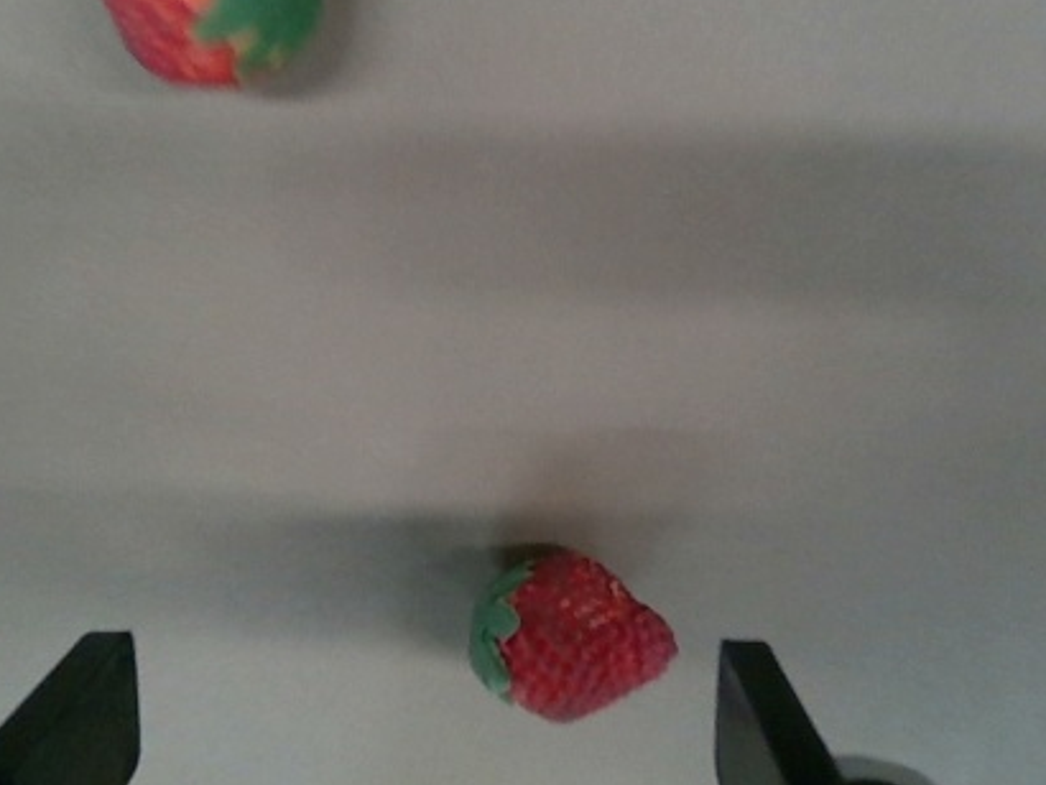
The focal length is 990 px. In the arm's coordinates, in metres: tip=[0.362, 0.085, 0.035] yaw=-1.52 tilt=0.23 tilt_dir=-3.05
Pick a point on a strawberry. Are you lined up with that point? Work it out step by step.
Strawberry: pixel (565, 640)
Where the gripper would land: (445, 518)
Gap right in the picture ≈ 0.023 m
Gap up in the picture ≈ -0.014 m
Picture right, in the arm's axes = (cos(yaw), sin(yaw)) = (cos(-1.52), sin(-1.52)) = (0.051, -0.999)
Picture up, in the arm's axes = (-sin(yaw), cos(yaw)) = (0.999, 0.051)
Move = gap right * picture right + gap up * picture up = 0.023 * (0.051, -0.999) + (-0.014) * (0.999, 0.051) = (-0.013, -0.024) m
Goal = tip + move = (0.362, 0.085) + (-0.013, -0.024) = (0.349, 0.061) m
Distance to move = sqrt((-0.013)^2 + (-0.024)^2) = 0.027 m
Lined up (within 0.02 m)? 0.027 >= 0.02, so no
